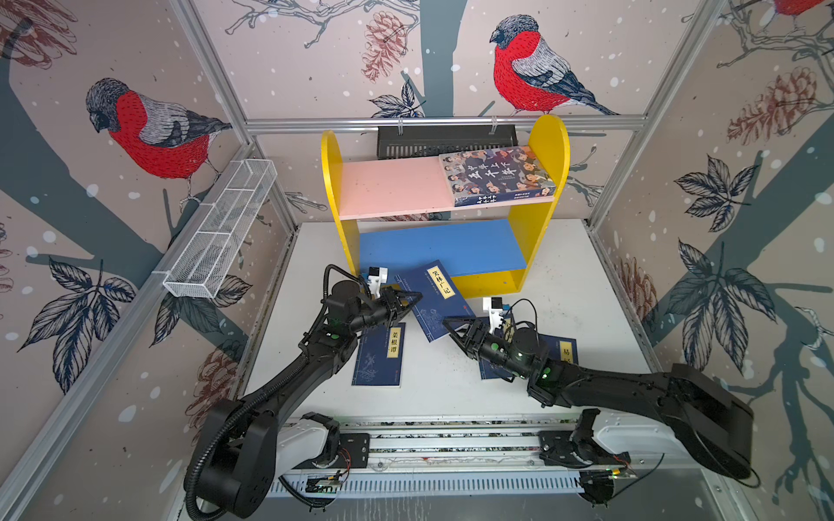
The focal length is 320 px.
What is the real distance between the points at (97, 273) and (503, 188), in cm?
78.0
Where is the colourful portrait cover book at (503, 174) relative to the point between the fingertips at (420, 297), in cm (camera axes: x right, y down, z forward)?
19.3, -29.2, -4.0
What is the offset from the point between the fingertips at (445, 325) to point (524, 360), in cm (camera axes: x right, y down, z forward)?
14.1, 3.2, -14.3
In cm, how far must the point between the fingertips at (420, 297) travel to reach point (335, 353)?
25.1
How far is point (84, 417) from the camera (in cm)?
48.2
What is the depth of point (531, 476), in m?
0.714
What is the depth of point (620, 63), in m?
0.839
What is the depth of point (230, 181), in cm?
84.2
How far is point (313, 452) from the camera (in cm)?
61.0
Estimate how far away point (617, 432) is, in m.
0.582
